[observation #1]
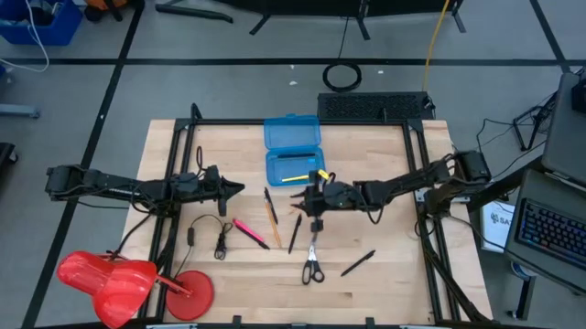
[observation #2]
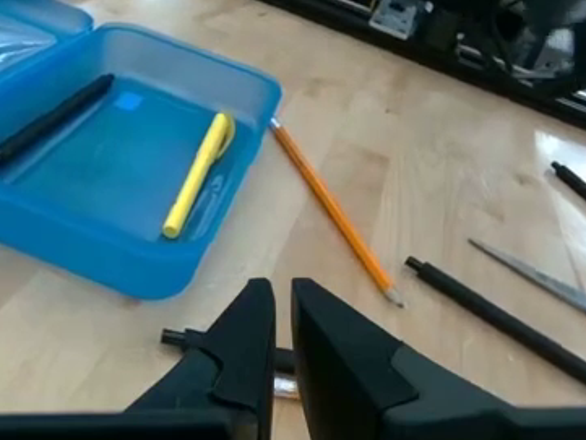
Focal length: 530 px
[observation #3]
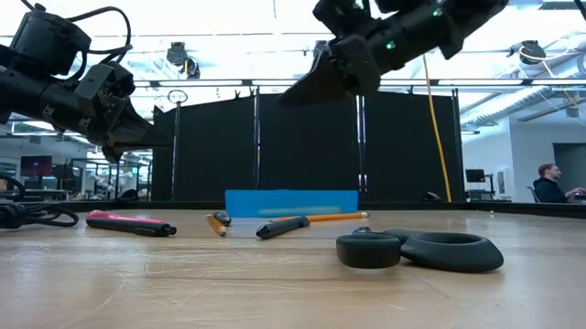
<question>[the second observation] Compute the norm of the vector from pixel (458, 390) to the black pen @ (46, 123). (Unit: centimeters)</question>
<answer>Approximately 28.3 cm.</answer>
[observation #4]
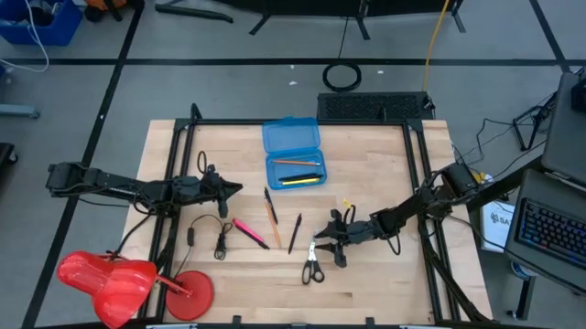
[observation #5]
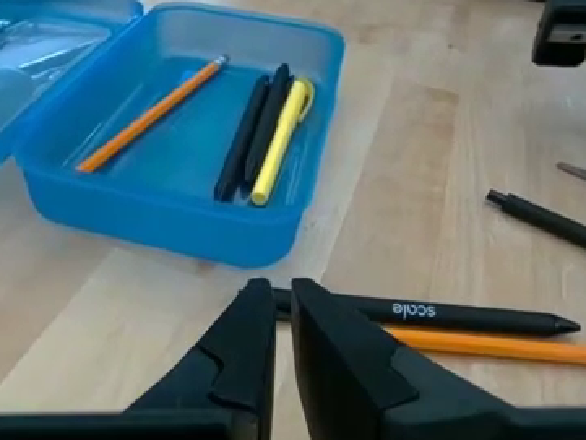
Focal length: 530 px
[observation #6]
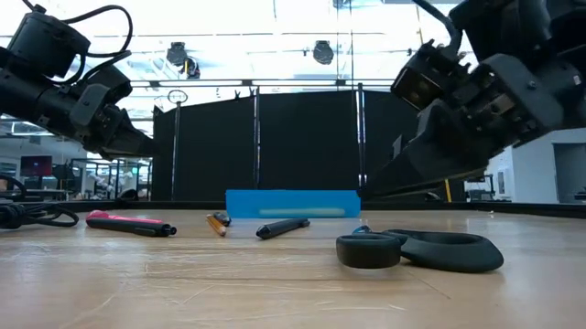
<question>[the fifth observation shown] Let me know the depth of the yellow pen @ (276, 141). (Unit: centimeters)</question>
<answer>Roughly 28.5 cm from the viewpoint.</answer>
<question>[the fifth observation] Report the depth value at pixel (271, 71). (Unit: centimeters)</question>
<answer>Its depth is about 36.8 cm.</answer>
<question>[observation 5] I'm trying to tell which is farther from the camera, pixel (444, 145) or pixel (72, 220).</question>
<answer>Pixel (444, 145) is further.</answer>
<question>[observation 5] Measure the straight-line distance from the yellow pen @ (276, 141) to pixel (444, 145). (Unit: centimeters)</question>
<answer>Roughly 11.6 cm in a straight line.</answer>
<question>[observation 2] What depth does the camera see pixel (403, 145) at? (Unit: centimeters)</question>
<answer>Maybe 44.3 cm.</answer>
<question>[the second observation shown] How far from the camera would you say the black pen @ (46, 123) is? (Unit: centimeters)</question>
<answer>Estimated at 28.5 cm.</answer>
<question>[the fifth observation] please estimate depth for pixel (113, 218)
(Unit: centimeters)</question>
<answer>Maybe 22.6 cm.</answer>
